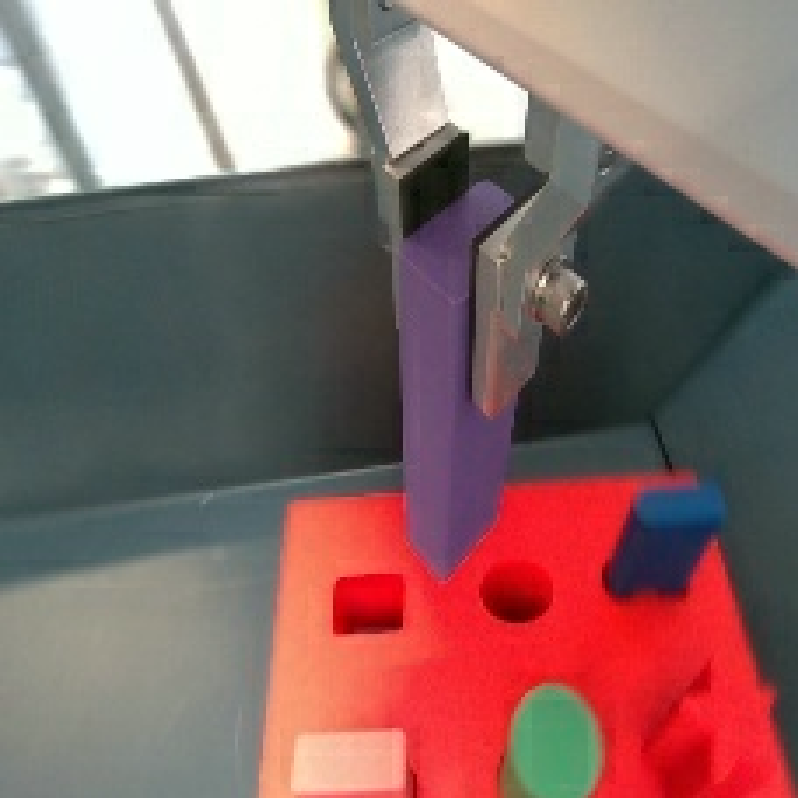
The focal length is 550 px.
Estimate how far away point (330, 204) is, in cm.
29.4
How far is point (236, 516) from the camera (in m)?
0.36
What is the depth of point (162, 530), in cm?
35.4
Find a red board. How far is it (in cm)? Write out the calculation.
Location: (418, 656)
Edge pixels: (271, 685), (761, 685)
Span in pixels = 761 − 271 = 490 px
Actual span ≈ 23.0 cm
Depth = focal length × actual span ÷ span in pixels = 550 × 23.0 ÷ 490 = 25.8 cm
